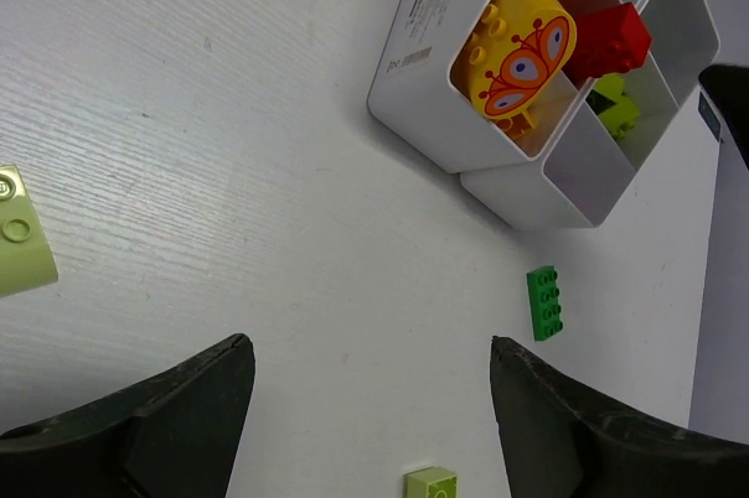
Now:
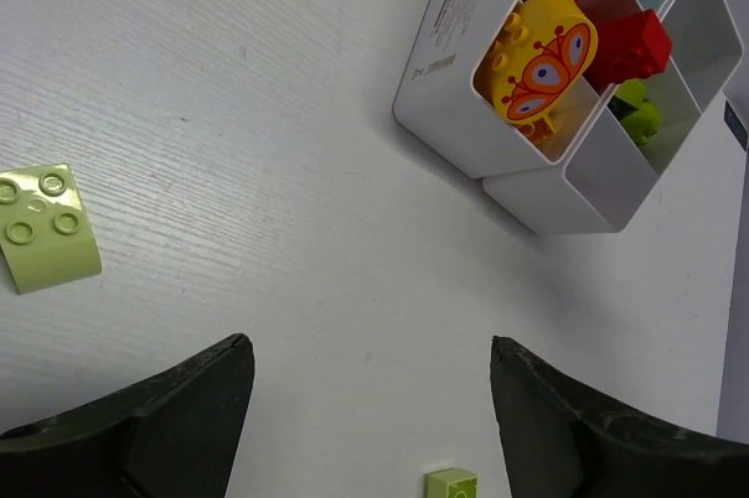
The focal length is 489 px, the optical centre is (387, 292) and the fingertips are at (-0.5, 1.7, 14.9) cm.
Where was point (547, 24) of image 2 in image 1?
[525, 16]
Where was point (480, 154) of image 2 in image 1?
[457, 149]
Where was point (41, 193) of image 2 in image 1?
out of view
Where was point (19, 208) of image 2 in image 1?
out of view
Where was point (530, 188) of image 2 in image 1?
[508, 184]
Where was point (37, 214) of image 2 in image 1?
out of view
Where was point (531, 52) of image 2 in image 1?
[509, 46]
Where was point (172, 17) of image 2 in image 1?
[130, 6]
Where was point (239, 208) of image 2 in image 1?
[207, 209]
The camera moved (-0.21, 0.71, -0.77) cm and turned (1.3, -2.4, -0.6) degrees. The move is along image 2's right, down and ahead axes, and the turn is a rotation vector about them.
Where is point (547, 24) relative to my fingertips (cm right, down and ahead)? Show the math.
Same point in image 1: (525, 16)
Lens distortion: small
Corrected for the turn = (525, 16) rotated by (-1.3, 2.4, 0.6) degrees = (548, 29)
Parallax in y = 29 − 24 = 5 px, too small to triangulate
Depth by eye ≈ 24.3 cm
Right of the camera ≈ 8.1 cm
Down from the camera ≈ -13.5 cm
From the fingertips = (right, down, depth) − fingertips = (8.1, -13.5, 24.3) − (-0.5, 1.7, 14.9) = (8.6, -15.2, 9.4) cm
Is that point where the fingertips would close? no
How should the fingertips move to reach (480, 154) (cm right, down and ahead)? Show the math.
Same point in image 1: (457, 149)
Lens distortion: small
Corrected for the turn = (457, 149) rotated by (-1.3, 2.4, 0.6) degrees = (479, 161)
Parallax in y = 161 − 154 = 7 px, too small to triangulate
Depth by eye ≈ 33.0 cm
Right of the camera = (x − centre x) × depth ÷ focal length = (480 − 387) × 33.0 ÷ 489 = 6.3 cm
Down from the camera = (y − centre y) × depth ÷ focal length = (154 − 292) × 33.0 ÷ 489 = -9.3 cm
From the fingertips = (right, down, depth) − fingertips = (6.3, -9.3, 33.0) − (-0.5, 1.7, 14.9) = (6.8, -11.0, 18.1) cm
Is that point where the fingertips would close? no
